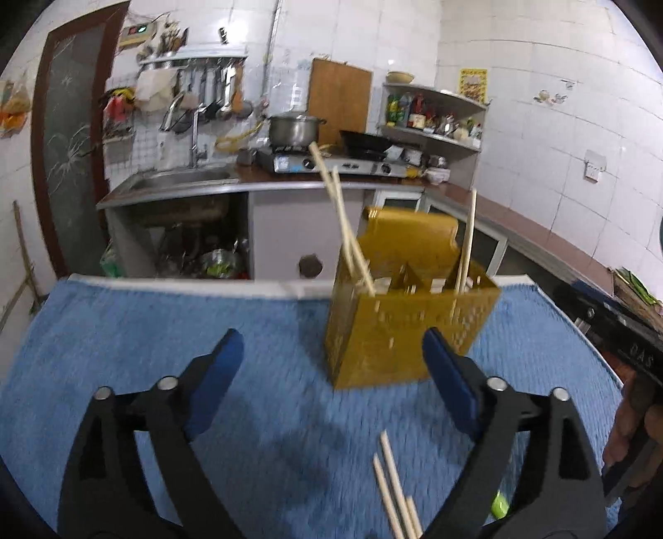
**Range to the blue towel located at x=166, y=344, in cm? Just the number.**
24.6

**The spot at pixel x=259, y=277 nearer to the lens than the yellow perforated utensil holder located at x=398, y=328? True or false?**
false

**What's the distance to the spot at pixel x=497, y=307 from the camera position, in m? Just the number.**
0.397

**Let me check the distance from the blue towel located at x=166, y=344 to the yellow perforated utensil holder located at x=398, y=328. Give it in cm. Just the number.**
25.7

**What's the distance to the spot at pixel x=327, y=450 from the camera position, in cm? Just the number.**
18.1

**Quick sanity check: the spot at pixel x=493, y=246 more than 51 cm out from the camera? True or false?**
true

